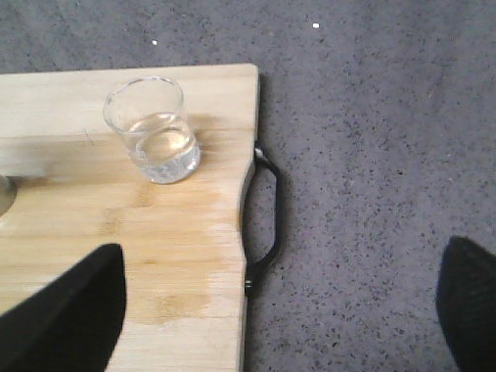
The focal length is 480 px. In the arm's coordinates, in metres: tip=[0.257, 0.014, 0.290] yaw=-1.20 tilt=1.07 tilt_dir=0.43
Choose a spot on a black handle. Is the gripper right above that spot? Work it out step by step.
Black handle: at (255, 269)
Spot straight below the gripper: below the image
Error right in the image ≈ -0.038 m
Error up in the image ≈ 0.079 m
Image right, in the arm's axes = (cos(yaw), sin(yaw)) = (cos(-1.20), sin(-1.20)) = (0.362, -0.932)
Image up, in the arm's axes = (-sin(yaw), cos(yaw)) = (0.932, 0.362)
Move = error right · image right + error up · image up = -0.038 · (0.362, -0.932) + 0.079 · (0.932, 0.362) = (0.060, 0.064) m
New position = tip + move = (0.257, 0.014) + (0.060, 0.064) = (0.317, 0.078) m
Length of the move = √(0.060² + 0.064²) = 0.088 m
Lined up (within 0.02 m)? 0.088 ≥ 0.02, so no
